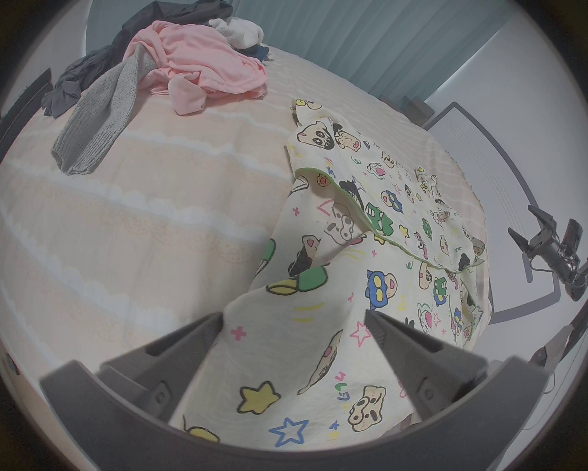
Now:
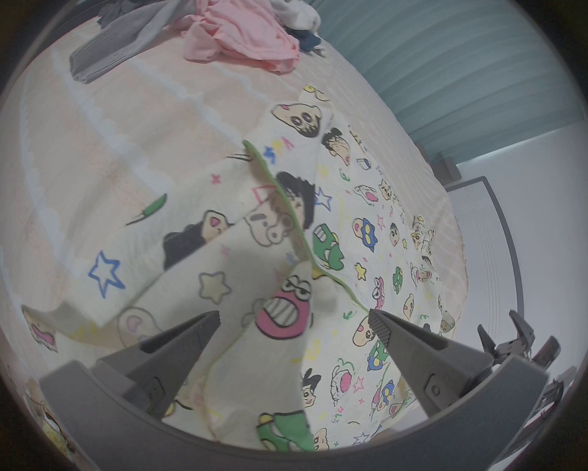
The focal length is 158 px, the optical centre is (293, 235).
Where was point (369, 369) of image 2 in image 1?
[437, 304]
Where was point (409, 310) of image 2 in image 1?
[445, 248]
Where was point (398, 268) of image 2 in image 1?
[423, 219]
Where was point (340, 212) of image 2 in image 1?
[369, 192]
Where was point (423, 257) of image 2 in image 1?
[436, 200]
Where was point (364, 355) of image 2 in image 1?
[431, 295]
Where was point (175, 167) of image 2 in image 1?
[257, 215]
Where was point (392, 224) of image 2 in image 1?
[405, 186]
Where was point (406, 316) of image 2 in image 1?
[446, 254]
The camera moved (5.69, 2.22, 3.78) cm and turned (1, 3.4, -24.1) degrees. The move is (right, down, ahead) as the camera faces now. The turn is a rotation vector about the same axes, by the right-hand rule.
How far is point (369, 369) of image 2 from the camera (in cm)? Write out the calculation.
Match in image 1: (437, 304)
Lens distortion: too large to triangulate
Estimated depth ~ 16.0 cm
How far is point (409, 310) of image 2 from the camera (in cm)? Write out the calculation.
Match in image 1: (445, 248)
Lens distortion: too large to triangulate
Estimated depth ~ 22.9 cm
